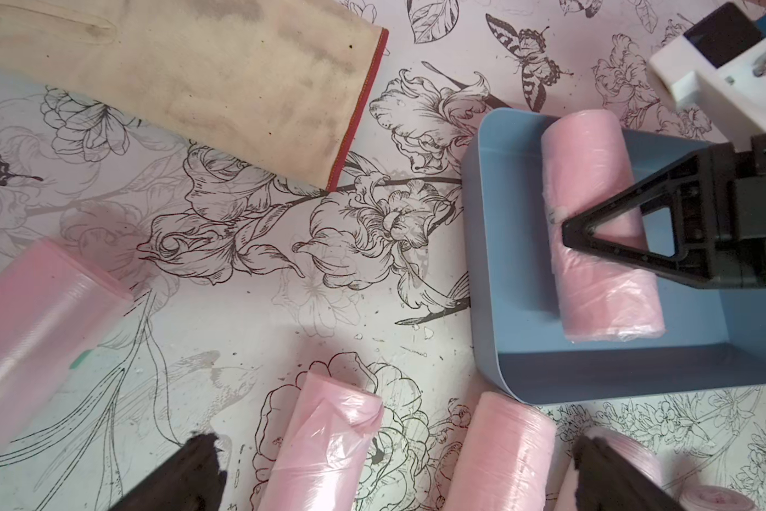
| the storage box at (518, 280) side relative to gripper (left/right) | Right |
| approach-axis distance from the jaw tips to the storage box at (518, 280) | 17.3 cm |
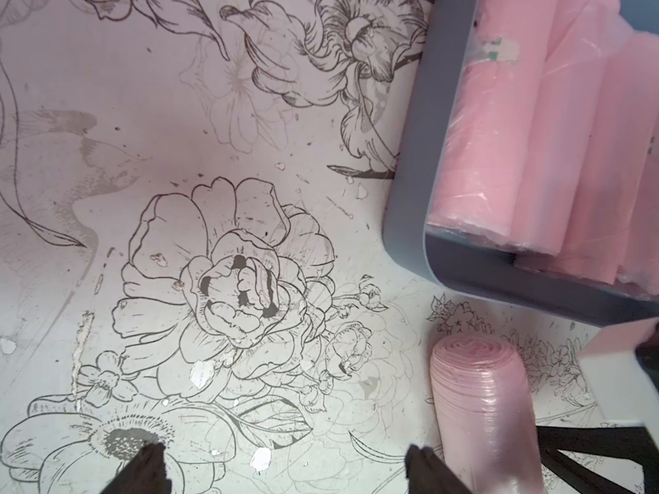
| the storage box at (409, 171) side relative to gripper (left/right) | Right |
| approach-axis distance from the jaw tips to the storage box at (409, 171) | 12.1 cm |
